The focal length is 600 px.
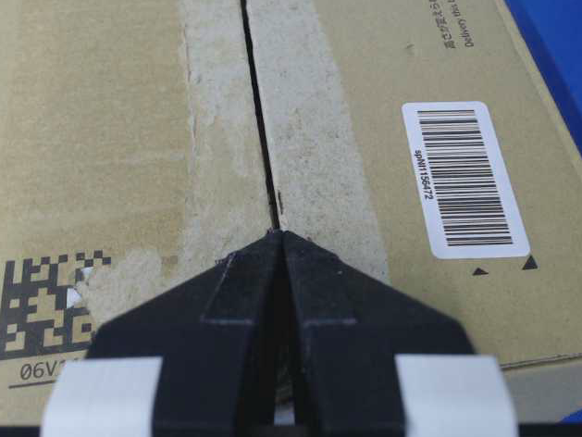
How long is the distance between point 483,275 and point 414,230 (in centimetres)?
2.1

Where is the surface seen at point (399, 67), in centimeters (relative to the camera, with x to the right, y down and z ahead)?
(3.5, -4.9, 19.5)

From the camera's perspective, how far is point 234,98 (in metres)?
0.19

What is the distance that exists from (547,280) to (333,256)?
0.207ft

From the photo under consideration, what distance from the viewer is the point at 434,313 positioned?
0.330 feet

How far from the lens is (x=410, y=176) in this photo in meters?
0.17

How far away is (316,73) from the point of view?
0.19 m

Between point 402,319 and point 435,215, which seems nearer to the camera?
point 402,319

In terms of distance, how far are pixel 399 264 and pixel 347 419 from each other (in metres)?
0.09

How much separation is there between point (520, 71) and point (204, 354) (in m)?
0.15

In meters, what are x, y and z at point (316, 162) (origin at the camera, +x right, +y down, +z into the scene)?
(0.007, -0.016, 0.173)

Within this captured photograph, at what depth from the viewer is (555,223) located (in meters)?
0.17

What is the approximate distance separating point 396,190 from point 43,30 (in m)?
0.13

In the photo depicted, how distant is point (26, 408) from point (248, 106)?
10.3 cm

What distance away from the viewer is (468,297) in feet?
0.51

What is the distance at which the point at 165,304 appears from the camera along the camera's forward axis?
105mm

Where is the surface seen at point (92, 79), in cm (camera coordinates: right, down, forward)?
(-6.4, -4.5, 19.3)

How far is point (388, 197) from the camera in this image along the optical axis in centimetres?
16.8

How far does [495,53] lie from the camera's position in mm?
200

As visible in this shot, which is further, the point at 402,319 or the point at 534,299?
the point at 534,299
